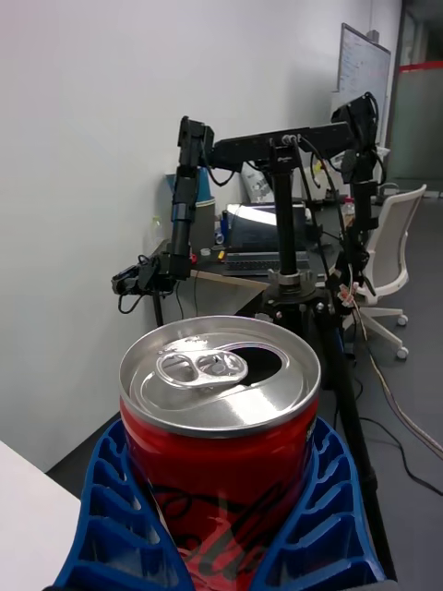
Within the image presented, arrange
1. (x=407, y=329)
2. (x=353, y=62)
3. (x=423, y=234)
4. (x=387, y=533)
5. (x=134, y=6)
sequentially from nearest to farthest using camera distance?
1. (x=387, y=533)
2. (x=134, y=6)
3. (x=407, y=329)
4. (x=353, y=62)
5. (x=423, y=234)

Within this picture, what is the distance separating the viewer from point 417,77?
5.573 meters

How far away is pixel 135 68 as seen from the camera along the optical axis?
1440 millimetres

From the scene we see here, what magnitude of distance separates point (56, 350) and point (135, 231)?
1.973ft

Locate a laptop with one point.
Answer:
(253, 243)

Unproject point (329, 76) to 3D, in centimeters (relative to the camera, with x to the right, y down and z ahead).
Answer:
(98.9, -198.0, 319.3)

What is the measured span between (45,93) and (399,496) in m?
1.891

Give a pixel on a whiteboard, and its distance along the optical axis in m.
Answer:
(362, 69), 3.035 m

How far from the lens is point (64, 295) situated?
53.87 inches

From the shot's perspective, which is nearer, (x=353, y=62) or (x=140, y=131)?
(x=140, y=131)

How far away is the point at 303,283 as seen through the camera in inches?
27.27

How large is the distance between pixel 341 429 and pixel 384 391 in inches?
15.55

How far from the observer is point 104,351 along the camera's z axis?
1596 millimetres

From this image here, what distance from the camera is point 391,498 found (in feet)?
4.421

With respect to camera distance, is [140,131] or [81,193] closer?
[81,193]

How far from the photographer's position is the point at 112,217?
1.488m

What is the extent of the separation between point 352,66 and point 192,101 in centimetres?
180.7

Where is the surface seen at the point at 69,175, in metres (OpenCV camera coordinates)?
(-0.532, -0.440, 1.292)

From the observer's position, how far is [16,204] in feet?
3.782
